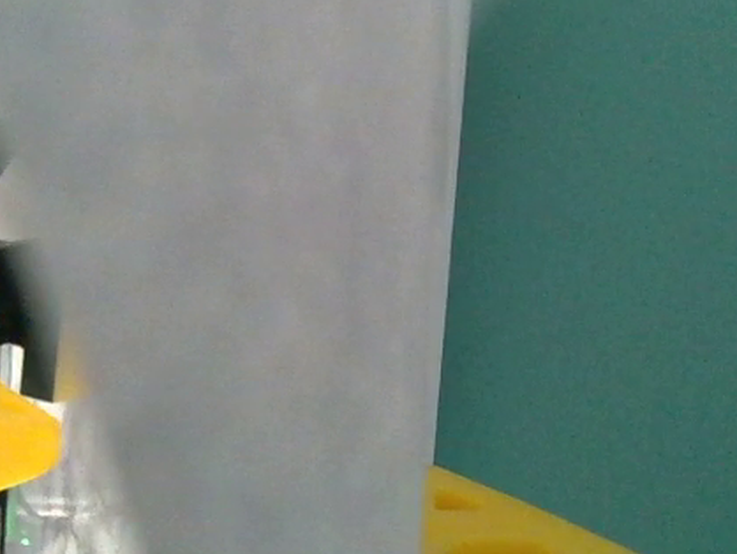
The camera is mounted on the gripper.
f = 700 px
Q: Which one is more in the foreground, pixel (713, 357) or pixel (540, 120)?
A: pixel (713, 357)
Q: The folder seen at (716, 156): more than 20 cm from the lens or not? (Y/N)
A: N
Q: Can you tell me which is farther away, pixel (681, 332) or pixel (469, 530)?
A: pixel (681, 332)
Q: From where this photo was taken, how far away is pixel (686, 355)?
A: 12.3 cm
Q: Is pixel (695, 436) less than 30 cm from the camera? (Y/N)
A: Y
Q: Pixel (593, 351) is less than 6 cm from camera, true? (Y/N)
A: N
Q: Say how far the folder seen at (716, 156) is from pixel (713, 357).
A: 3.8 cm
